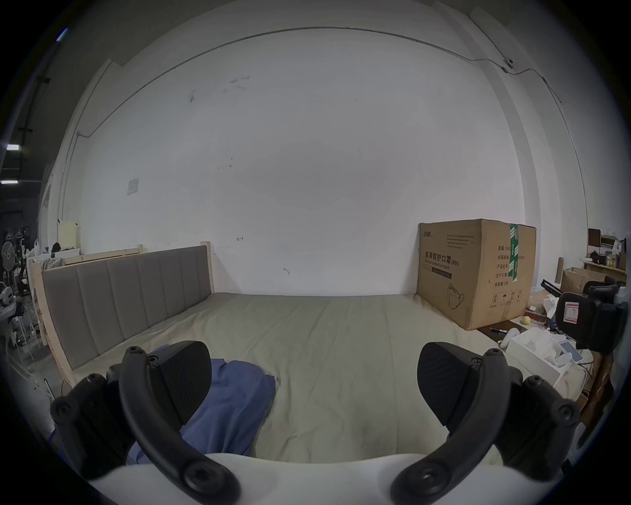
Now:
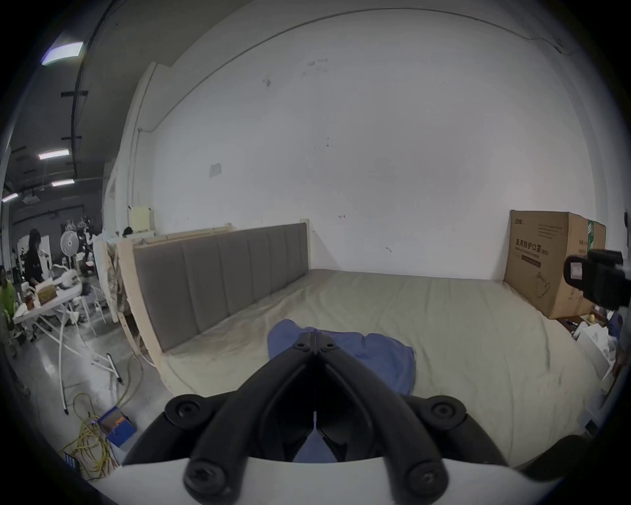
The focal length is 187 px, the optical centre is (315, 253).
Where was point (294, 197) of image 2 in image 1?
[197, 219]
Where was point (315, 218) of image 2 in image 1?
[219, 239]
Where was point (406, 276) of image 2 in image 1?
[306, 296]
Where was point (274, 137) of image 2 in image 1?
[185, 156]
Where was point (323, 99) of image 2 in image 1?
[235, 118]
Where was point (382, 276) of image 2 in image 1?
[279, 298]
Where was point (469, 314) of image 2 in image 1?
[360, 336]
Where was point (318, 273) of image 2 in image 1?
[218, 296]
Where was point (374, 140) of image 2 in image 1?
[275, 160]
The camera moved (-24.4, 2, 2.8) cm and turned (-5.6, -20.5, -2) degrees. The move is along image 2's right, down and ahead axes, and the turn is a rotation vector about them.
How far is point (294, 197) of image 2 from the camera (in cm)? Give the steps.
Match in image 1: (197, 219)
Lens distortion: too large to triangulate
Depth ≈ 141.8 cm
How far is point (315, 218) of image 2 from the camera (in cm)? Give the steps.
Match in image 1: (219, 239)
Lens distortion: too large to triangulate
Depth ≈ 138.1 cm
